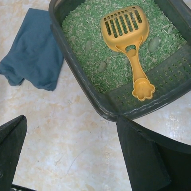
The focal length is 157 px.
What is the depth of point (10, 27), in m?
0.562
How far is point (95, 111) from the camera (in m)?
0.416
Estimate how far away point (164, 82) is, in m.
0.298
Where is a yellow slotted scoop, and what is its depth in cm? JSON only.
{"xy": [124, 27], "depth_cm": 35.8}
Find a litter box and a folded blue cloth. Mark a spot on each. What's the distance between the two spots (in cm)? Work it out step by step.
Litter box: pixel (77, 69), depth ≈ 34.9 cm
Folded blue cloth: pixel (32, 51), depth ≈ 47.3 cm
Gap across the image ≈ 15.5 cm
Depth gap = 47.3 - 34.9 = 12.4 cm
Straight-line distance = √(gap across the image² + depth gap²) = √(15.5² + 12.4²) = 19.8 cm
